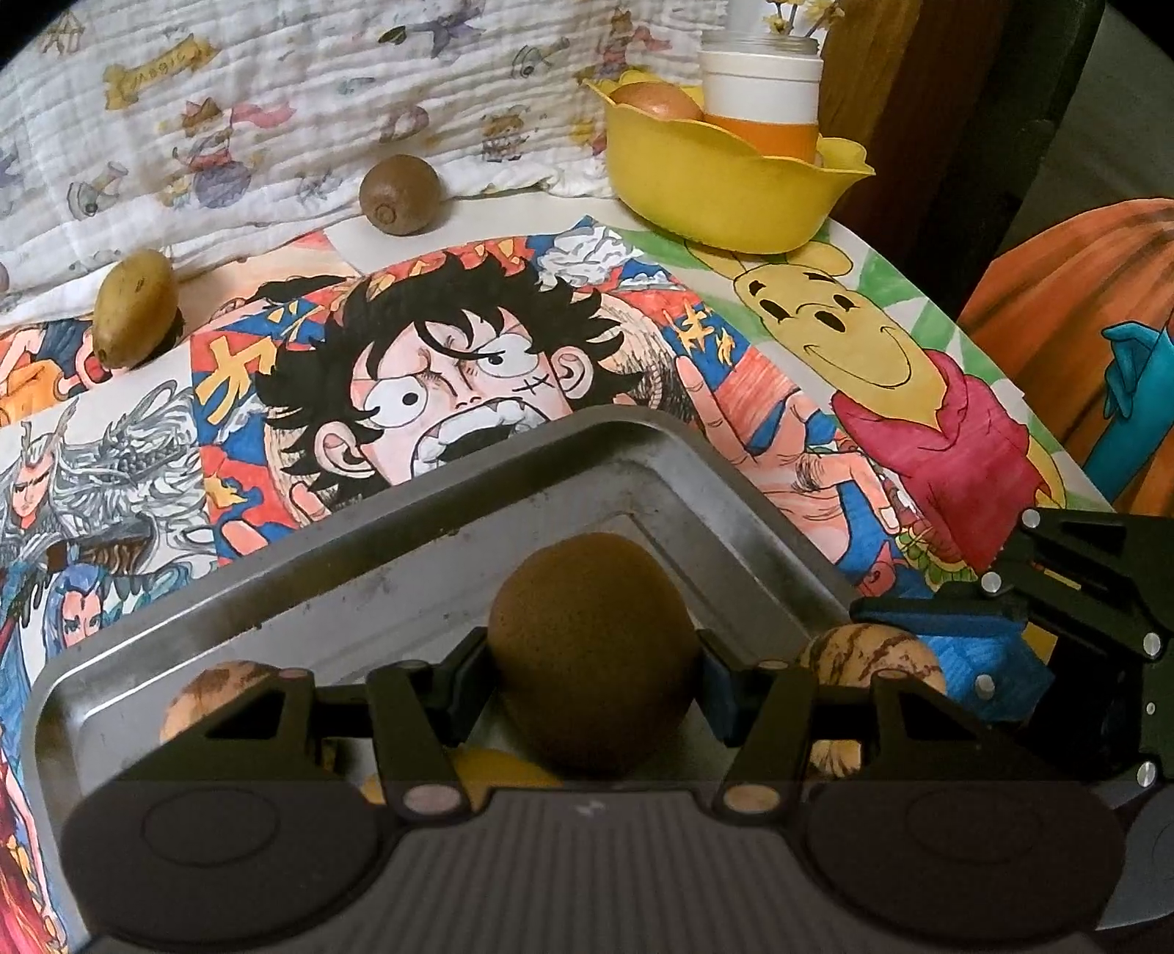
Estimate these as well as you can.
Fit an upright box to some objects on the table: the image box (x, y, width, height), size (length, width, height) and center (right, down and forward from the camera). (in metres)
1. brown kiwi: [488, 533, 213, 243], [0.061, 0.050, 0.049], [0.000, 0.054, 0.146] m

